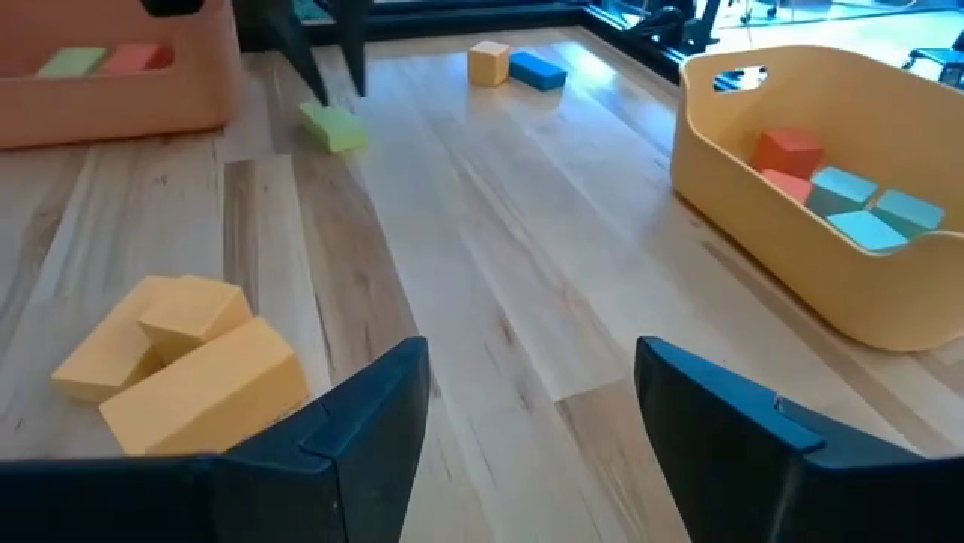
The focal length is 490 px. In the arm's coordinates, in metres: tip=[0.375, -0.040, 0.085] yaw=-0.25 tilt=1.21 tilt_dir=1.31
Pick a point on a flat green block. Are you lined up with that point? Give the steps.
Flat green block: at (335, 127)
Where the gripper would land if it went straight down: (512, 532)
Error right in the picture ≈ -0.127 m
Error up in the picture ≈ 0.276 m
Picture right, in the arm's axes = (cos(yaw), sin(yaw)) = (cos(-0.25), sin(-0.25)) = (0.969, -0.247)
Picture up, in the arm's axes = (-sin(yaw), cos(yaw)) = (0.247, 0.969)
Move = error right × picture right + error up × picture up = -0.127 × (0.969, -0.247) + 0.276 × (0.247, 0.969) = (-0.055, 0.299) m
Goal = tip + move = (0.375, -0.040) + (-0.055, 0.299) = (0.320, 0.259) m
Length of the move = √((-0.055)² + 0.299²) = 0.304 m
Lined up (within 0.02 m)? 0.304 ≥ 0.02, so no
